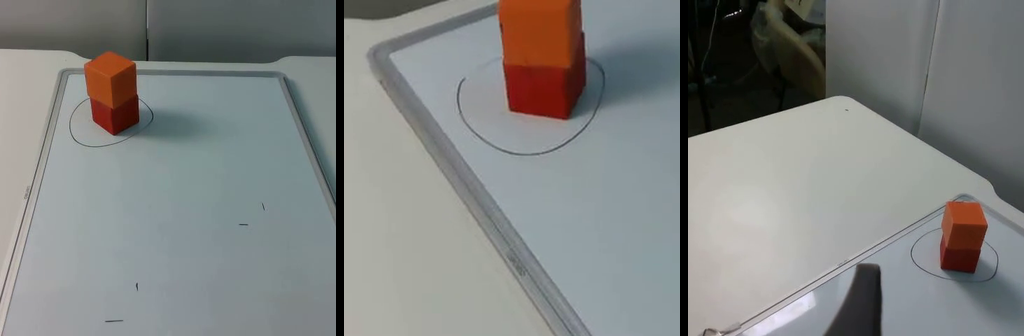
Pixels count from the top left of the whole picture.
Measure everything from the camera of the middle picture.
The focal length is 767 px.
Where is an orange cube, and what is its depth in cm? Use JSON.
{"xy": [542, 15], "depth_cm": 53.5}
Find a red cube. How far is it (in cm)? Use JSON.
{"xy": [542, 88], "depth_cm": 58.6}
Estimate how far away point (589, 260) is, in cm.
51.2
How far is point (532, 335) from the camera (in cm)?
48.0
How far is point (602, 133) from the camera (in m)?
0.592
